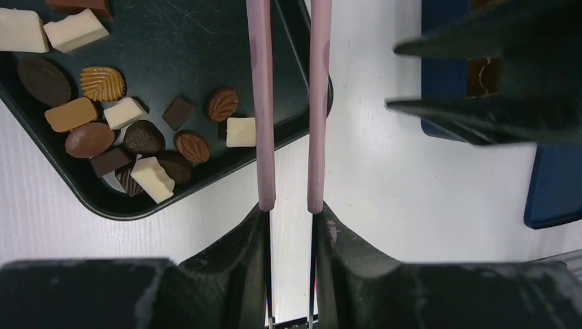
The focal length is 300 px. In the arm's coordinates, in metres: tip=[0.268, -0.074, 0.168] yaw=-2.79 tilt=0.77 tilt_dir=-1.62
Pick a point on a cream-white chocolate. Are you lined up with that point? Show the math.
Cream-white chocolate: pixel (150, 176)
Where the gripper would land, going straight down: (241, 160)
Offset right in the picture: about -0.075 m
Offset up in the picture: about -0.007 m
Picture right, in the arm's axes = (cos(yaw), sin(yaw)) = (cos(-2.79), sin(-2.79)) = (-0.939, -0.344)
Picture up, in the arm's axes = (-sin(yaw), cos(yaw)) = (0.344, -0.939)
Move = offset right * picture right + offset up * picture up = -0.075 * (-0.939, -0.344) + (-0.007) * (0.344, -0.939) = (0.068, 0.032) m
Goal = tip + move = (0.268, -0.074) + (0.068, 0.032) = (0.336, -0.042) m
Distance to move = sqrt(0.068^2 + 0.032^2) = 0.075 m
Lined up (within 0.02 m)? 0.075 >= 0.02, so no
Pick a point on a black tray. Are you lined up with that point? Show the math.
Black tray: pixel (174, 46)
Where the gripper would land, going straight down: (241, 160)
Offset right in the picture: about -0.050 m
Offset up in the picture: about 0.100 m
Picture right, in the arm's axes = (cos(yaw), sin(yaw)) = (cos(-2.79), sin(-2.79)) = (-0.939, -0.344)
Picture up, in the arm's axes = (-sin(yaw), cos(yaw)) = (0.344, -0.939)
Move = offset right * picture right + offset up * picture up = -0.050 * (-0.939, -0.344) + 0.100 * (0.344, -0.939) = (0.081, -0.077) m
Goal = tip + move = (0.268, -0.074) + (0.081, -0.077) = (0.349, -0.151) m
Distance to move = sqrt(0.081^2 + (-0.077)^2) = 0.112 m
Lined up (within 0.02 m)? 0.112 >= 0.02, so no
